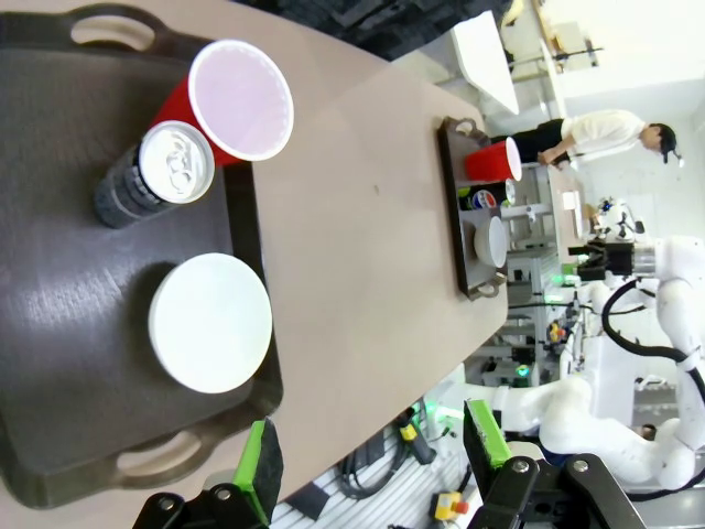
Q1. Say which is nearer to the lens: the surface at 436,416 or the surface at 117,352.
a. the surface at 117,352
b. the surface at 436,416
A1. a

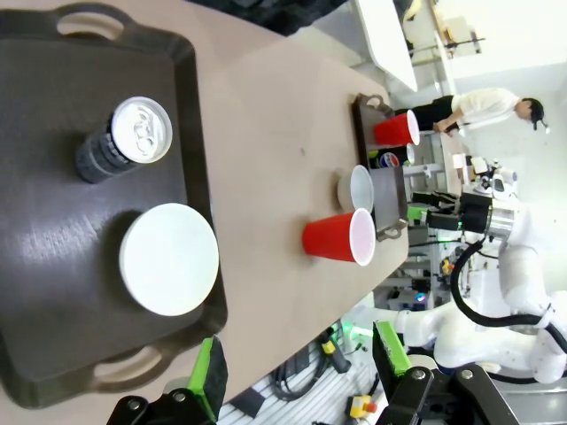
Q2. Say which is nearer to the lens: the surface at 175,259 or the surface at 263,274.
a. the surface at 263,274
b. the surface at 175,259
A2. b

